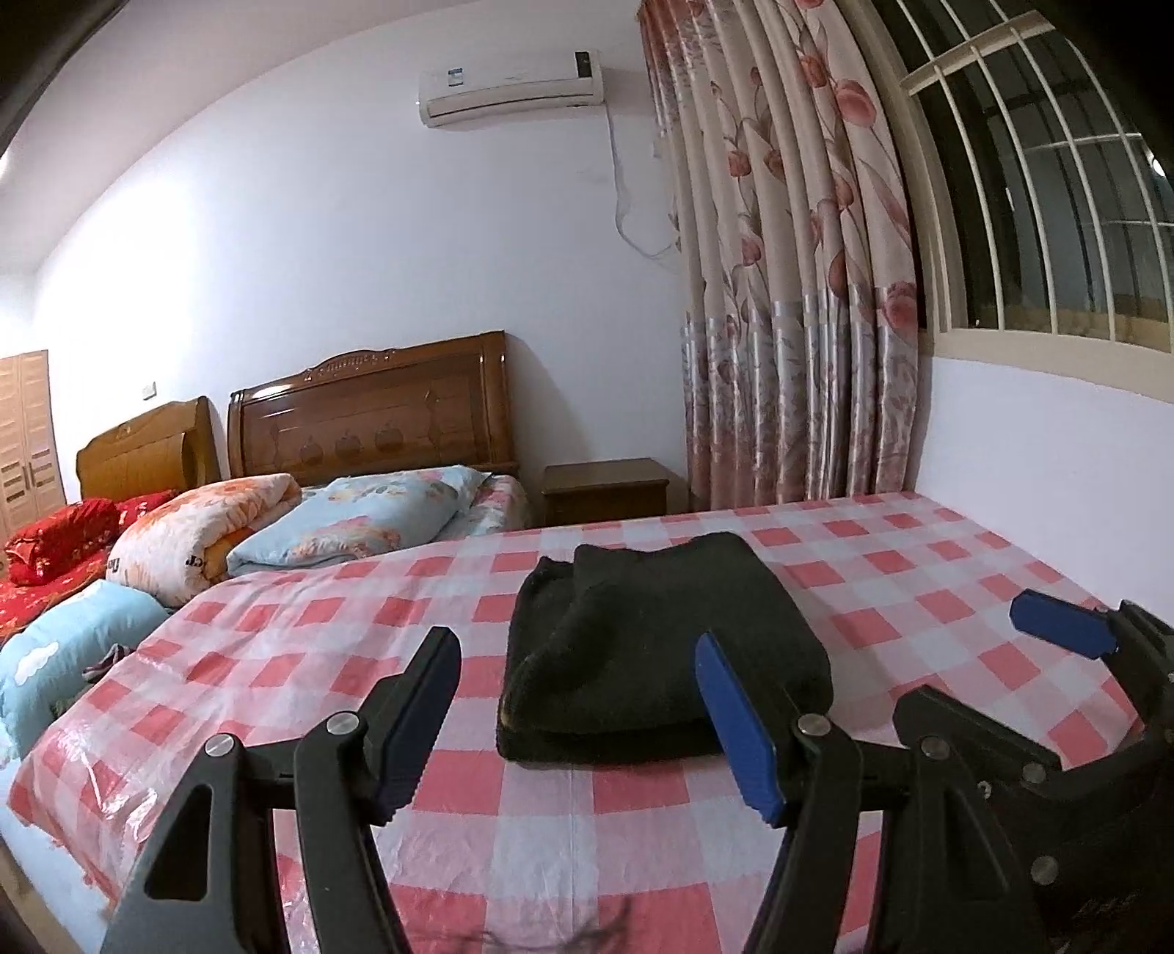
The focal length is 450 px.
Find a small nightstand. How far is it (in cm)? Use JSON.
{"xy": [605, 488], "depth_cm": 163.8}
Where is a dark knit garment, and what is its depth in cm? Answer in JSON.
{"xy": [601, 684], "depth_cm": 23.2}
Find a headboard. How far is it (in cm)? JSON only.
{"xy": [425, 405], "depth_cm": 176.3}
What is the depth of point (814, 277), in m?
0.69
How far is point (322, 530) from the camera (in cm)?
95.1
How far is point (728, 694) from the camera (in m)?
0.09
